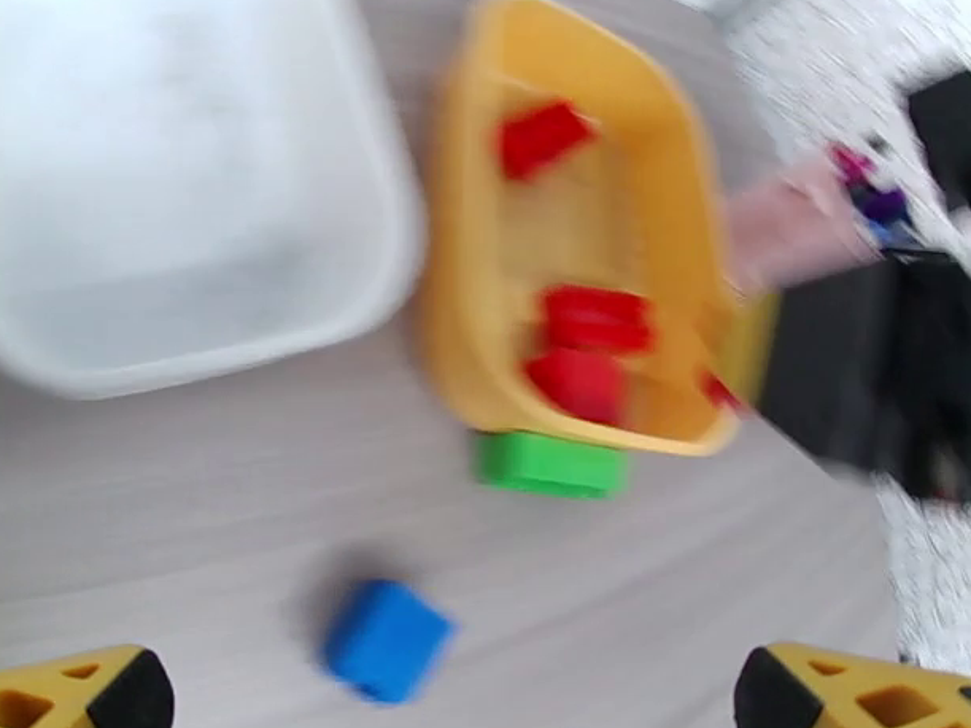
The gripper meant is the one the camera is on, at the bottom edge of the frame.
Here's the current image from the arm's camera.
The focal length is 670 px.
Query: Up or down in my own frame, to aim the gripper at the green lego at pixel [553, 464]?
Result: down
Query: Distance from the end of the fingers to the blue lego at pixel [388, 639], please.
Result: 14.9 cm
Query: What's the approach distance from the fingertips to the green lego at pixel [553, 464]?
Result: 17.9 cm
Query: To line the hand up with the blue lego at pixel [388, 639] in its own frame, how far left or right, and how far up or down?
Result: 1.7 cm left / 10.4 cm down
